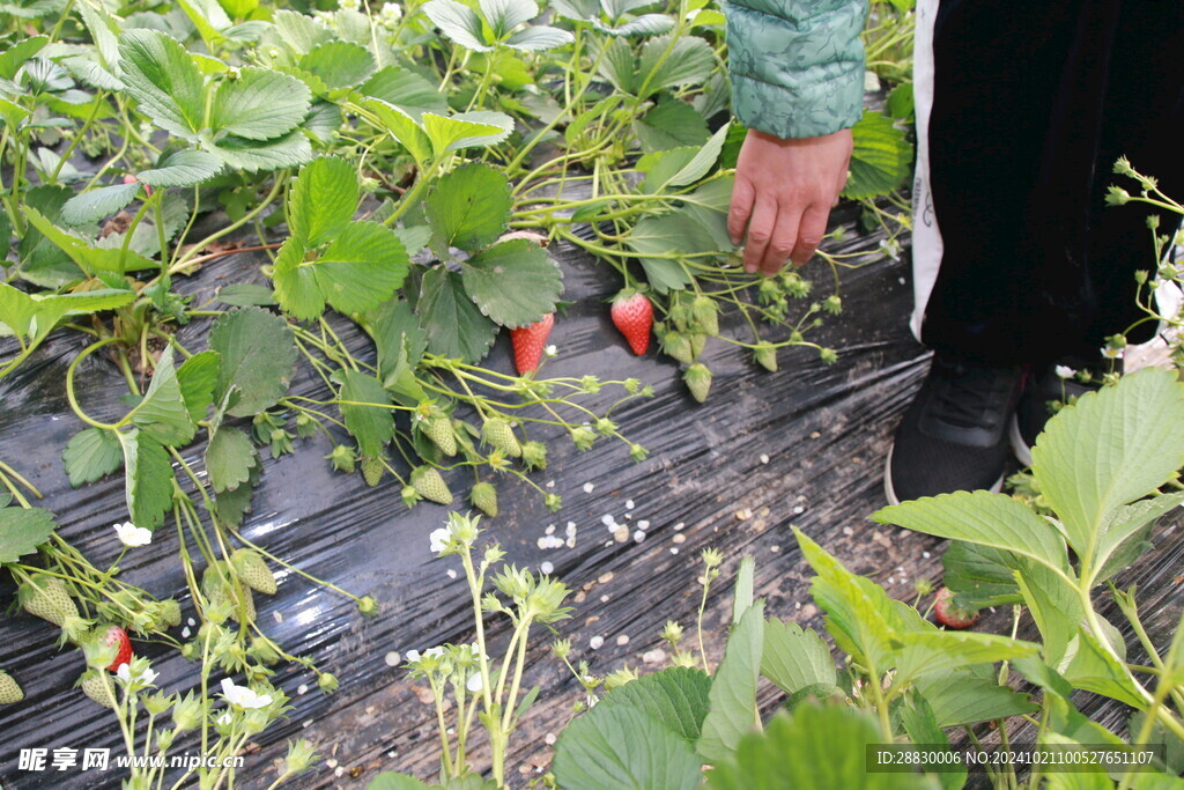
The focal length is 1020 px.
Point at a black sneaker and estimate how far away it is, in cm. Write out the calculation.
Position in the image: (954, 432)
Edge pixels: (897, 503), (1000, 367)
Size in the image = √((1000 - 897)² + (503 - 367)²) = 171 px
Actual size ≈ 16.8 cm
Distance from the camera = focal length × actual size / size in the image = 1020 × 16.8 / 171 = 100.2 cm
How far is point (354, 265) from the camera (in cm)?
81.5
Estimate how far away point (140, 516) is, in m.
0.75
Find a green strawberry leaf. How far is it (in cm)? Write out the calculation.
Position in the image: (983, 525)
Edge pixels: (874, 512), (1064, 541)
Size in the image = √((1064 - 874)² + (541 - 512)²) = 192 px
Actual size ≈ 9.2 cm
Distance from the camera = focal length × actual size / size in the image = 1020 × 9.2 / 192 = 48.9 cm
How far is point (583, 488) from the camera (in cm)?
92.5
